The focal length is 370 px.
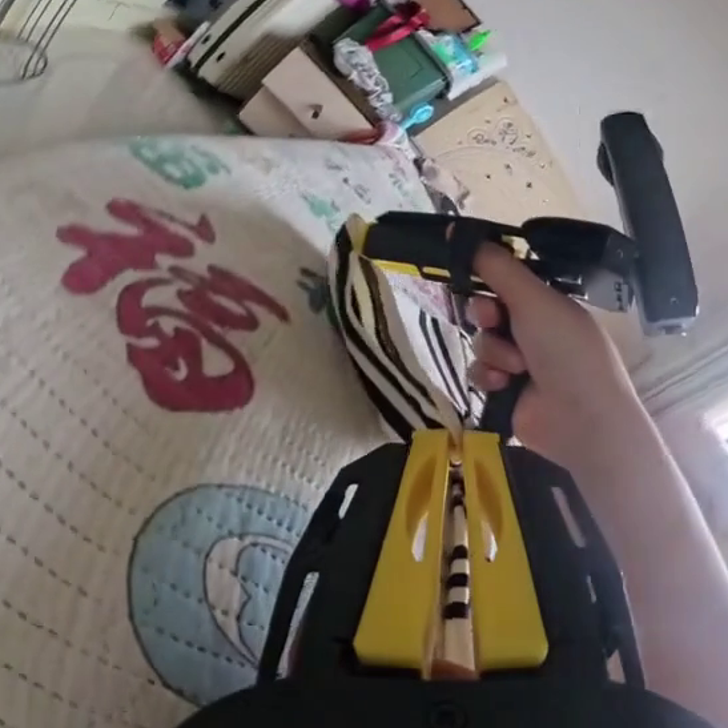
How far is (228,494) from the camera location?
0.144 meters

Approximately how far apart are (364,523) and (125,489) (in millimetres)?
88

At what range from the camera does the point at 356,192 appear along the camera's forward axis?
1.962 ft

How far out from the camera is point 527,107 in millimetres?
1618

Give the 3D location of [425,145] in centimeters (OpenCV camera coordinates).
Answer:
(25.1, -111.7, 174.3)

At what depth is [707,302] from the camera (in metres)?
1.843

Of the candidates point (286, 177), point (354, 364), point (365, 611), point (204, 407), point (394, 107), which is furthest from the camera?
point (394, 107)

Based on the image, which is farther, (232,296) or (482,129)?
(482,129)

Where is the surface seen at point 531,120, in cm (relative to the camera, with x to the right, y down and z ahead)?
(78.7, -133.3, 164.3)

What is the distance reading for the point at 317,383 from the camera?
0.233m

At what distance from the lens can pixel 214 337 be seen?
7.41 inches

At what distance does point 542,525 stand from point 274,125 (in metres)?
1.687

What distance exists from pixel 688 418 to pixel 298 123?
2.106 meters

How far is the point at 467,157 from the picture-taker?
5.747 feet

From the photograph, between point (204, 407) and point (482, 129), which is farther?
point (482, 129)

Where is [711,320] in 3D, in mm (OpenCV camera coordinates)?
(2266, -408, 1779)

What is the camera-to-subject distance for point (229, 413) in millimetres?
169

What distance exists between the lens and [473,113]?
1.658 metres

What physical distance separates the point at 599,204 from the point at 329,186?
1999 millimetres

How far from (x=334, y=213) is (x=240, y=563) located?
0.417 metres

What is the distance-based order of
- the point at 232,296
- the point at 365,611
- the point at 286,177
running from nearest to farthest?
1. the point at 365,611
2. the point at 232,296
3. the point at 286,177

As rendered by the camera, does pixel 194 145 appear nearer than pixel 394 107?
Yes

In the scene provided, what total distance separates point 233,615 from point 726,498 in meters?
1.564
